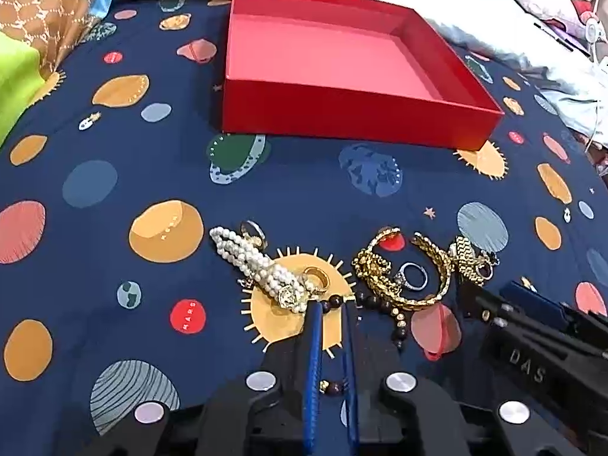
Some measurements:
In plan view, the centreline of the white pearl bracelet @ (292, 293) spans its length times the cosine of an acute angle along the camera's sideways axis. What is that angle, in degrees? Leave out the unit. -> 25
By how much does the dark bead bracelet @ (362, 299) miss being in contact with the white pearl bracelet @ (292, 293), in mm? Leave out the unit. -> 23
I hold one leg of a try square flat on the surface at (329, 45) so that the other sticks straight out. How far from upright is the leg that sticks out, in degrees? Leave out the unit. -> 1
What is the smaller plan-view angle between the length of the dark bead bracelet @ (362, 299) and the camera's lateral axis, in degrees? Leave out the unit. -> 49
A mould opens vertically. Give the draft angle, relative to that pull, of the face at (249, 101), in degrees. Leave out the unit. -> 2
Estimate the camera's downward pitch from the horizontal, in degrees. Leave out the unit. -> 53
